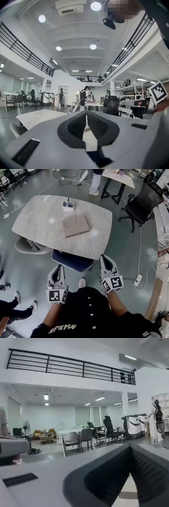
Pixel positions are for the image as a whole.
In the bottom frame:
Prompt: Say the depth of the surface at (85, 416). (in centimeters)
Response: 897.0

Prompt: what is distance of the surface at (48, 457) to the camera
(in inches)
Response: 156.6

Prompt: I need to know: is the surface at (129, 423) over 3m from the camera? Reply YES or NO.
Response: YES

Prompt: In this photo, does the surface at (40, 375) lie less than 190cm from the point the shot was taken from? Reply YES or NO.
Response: NO

